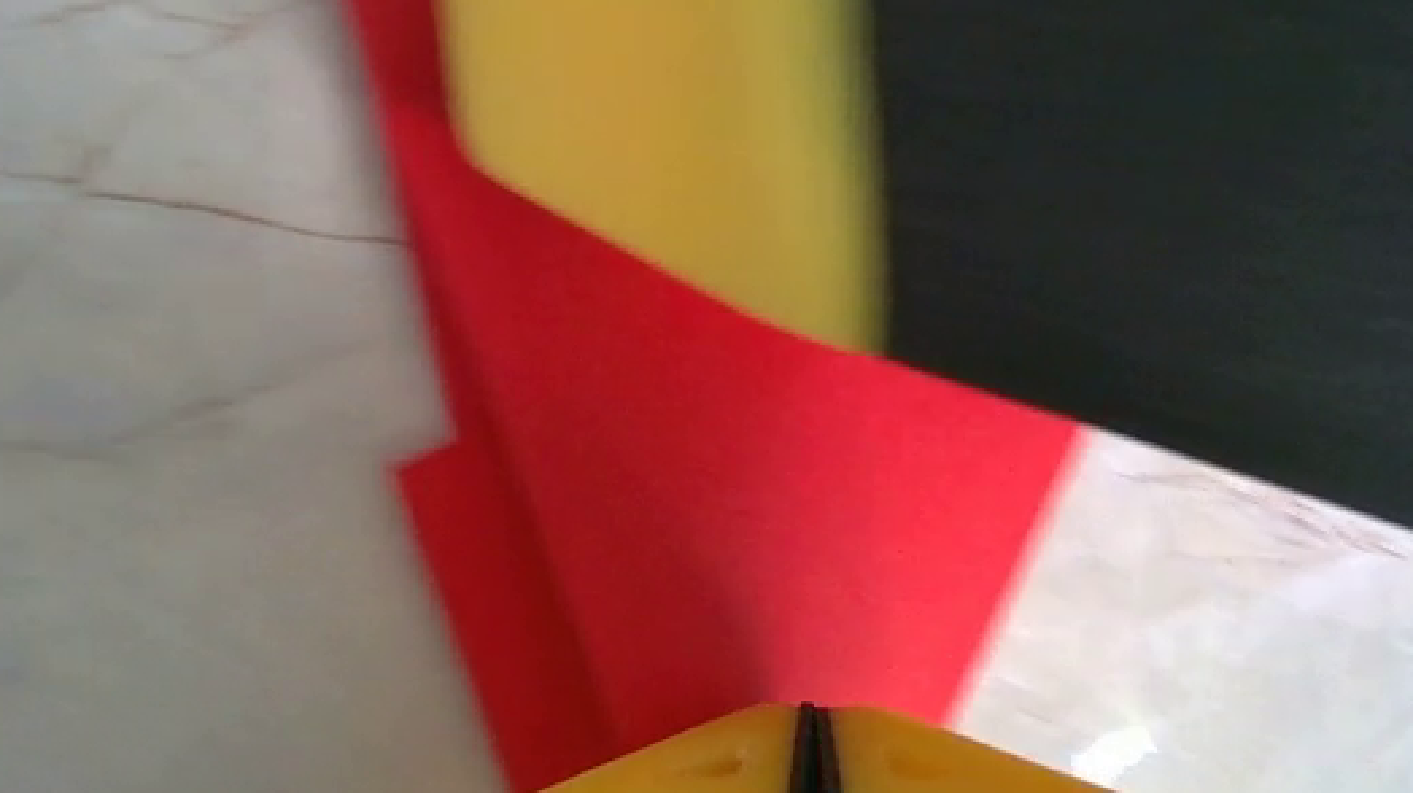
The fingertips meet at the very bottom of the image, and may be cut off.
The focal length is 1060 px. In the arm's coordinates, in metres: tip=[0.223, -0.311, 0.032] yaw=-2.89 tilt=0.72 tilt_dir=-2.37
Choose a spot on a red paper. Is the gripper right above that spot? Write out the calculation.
Red paper: at (742, 492)
Going straight down, the gripper lands at: (735, 709)
Gap right in the image ~ 0.000 m
Gap up in the image ~ 0.022 m
Image right, in the arm's axes = (cos(yaw), sin(yaw)) = (cos(-2.89), sin(-2.89)) = (-0.969, -0.249)
Image up, in the arm's axes = (-sin(yaw), cos(yaw)) = (0.249, -0.969)
Move = gap right * image right + gap up * image up = 0.000 * (-0.969, -0.249) + 0.022 * (0.249, -0.969) = (0.005, -0.021) m
New position = tip + move = (0.223, -0.311) + (0.005, -0.021) = (0.228, -0.332) m
Length of the move = sqrt(0.005**2 + (-0.021)**2) = 0.022 m
Lined up (within 0.02 m)? 0.022 >= 0.02, so no
